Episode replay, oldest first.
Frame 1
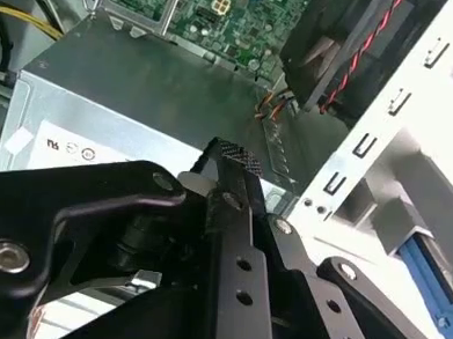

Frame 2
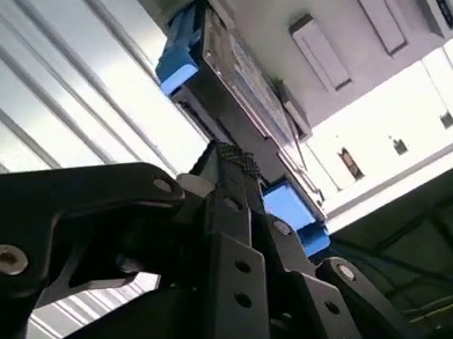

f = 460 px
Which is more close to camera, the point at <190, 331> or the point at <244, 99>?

the point at <190, 331>

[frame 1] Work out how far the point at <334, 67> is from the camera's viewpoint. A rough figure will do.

20 centimeters

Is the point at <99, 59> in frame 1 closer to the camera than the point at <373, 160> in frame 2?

yes

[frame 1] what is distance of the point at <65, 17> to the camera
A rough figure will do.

33 centimeters

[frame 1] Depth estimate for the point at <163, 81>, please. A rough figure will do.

27 centimeters

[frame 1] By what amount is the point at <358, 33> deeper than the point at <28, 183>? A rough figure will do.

10 centimeters

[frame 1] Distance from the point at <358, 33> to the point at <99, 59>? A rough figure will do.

13 centimeters

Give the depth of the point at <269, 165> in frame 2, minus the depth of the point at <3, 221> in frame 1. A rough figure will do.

14 centimeters

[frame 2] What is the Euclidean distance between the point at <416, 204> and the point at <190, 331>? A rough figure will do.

143 centimeters

